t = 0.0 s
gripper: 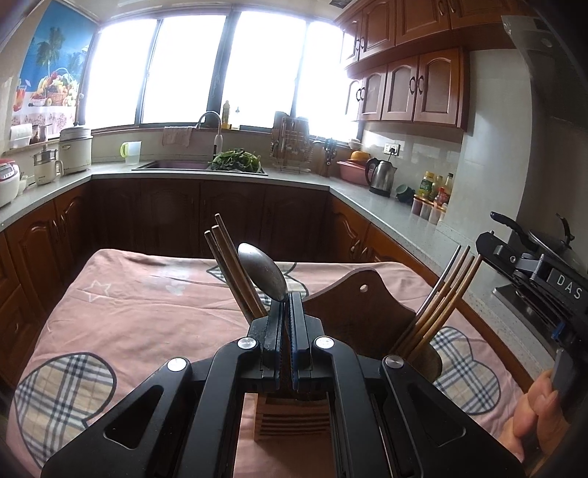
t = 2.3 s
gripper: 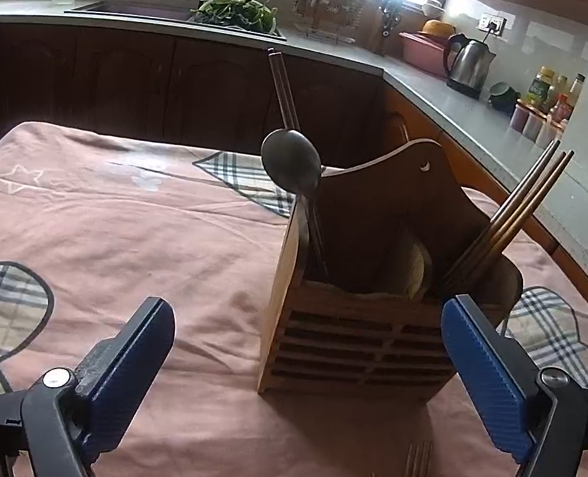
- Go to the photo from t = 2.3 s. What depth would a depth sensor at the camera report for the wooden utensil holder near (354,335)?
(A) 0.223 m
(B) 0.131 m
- A
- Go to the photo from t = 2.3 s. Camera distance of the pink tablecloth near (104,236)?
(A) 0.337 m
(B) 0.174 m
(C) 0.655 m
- A
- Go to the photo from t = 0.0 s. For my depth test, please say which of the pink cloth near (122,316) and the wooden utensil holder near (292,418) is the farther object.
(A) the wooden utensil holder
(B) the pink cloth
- B
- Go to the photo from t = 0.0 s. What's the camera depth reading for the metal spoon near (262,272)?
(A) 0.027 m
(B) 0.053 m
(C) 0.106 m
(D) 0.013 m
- C
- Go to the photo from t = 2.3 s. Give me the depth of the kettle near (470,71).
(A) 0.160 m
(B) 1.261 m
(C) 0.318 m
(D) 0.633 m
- B
